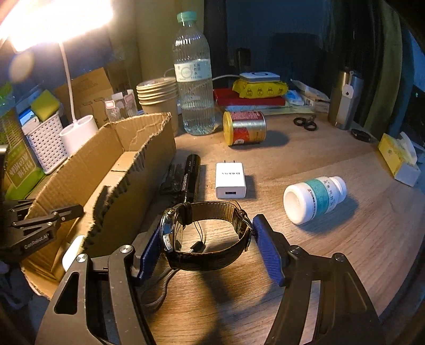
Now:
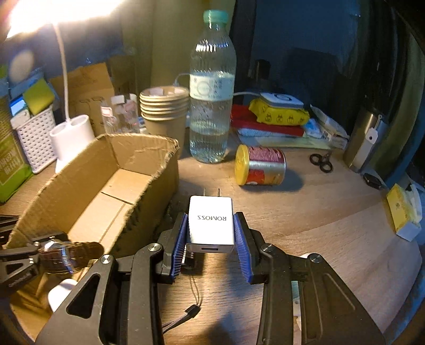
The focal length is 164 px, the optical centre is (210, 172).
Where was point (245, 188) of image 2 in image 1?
[235, 148]
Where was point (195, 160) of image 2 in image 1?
[189, 134]
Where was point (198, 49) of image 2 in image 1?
[177, 44]
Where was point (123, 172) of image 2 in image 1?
[128, 153]
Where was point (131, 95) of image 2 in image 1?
[128, 90]
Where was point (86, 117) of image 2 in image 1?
[91, 116]
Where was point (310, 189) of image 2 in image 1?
[296, 143]
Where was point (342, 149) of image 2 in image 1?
[327, 112]
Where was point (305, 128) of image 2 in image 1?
[286, 98]
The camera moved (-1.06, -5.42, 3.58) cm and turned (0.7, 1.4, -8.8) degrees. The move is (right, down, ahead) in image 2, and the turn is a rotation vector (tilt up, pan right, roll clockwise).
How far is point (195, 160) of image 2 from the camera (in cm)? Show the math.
In image 1: (189, 134)
Lens distortion: small
With the camera's turn undone = (189, 134) rotated by (-0.7, -1.4, 8.8) degrees = (191, 133)
Shift in y = 133 - 160 = -27 px
Pixels from centre = 133 - 172 = -39 px
Depth = (focal length * move down - pixels from centre * move ahead) / shift = (164 * (-5.42) - (-39) * 3.58) / (-27) = (-888.88 - (-139.62)) / (-27) = -749.26 / (-27) = 27.8 cm
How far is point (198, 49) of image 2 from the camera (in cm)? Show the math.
In image 1: (177, 44)
Lens distortion: too large to triangulate
Depth by eye: about 16.2 cm
